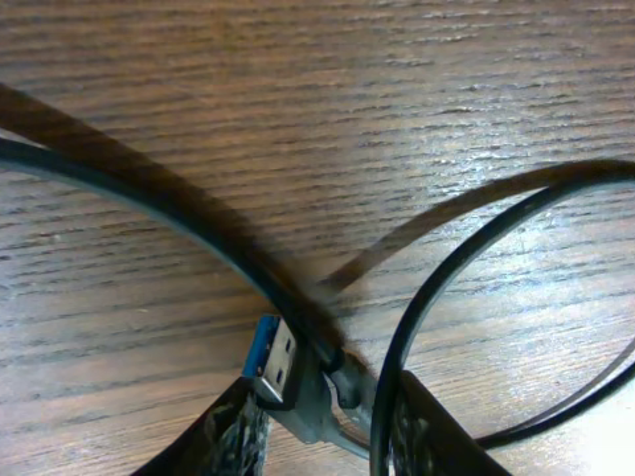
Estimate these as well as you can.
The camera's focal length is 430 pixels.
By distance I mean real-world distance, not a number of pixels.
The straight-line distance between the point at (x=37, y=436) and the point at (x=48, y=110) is 7.7 cm.
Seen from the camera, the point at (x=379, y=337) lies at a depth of 10.5 cm.
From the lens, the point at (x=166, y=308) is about 8.6 cm away.
